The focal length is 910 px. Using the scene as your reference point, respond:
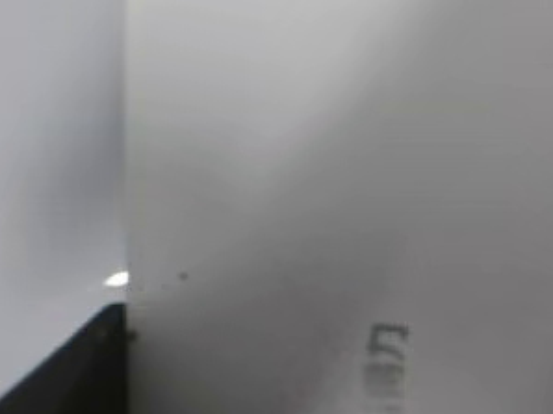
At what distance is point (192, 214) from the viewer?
0.342 feet

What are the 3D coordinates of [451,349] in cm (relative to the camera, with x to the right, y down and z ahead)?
(2.0, 1.6, 10.1)

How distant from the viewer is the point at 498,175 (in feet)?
0.317

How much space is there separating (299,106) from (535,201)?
28 millimetres

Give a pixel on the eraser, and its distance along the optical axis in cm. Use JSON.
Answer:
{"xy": [403, 184], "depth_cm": 9.9}

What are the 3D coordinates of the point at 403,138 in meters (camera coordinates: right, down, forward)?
(0.014, -0.007, 0.098)

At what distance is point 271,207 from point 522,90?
0.100 feet

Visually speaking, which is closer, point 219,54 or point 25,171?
point 219,54

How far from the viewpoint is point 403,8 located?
0.310 feet

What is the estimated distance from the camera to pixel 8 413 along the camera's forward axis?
94 millimetres

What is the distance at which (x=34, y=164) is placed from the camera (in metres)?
0.156

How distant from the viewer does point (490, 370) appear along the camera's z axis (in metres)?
0.101

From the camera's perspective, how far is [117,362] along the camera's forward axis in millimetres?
106

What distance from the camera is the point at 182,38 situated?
10.1 centimetres

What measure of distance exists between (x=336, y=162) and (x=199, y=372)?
1.15 inches

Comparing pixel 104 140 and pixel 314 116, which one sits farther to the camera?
pixel 104 140
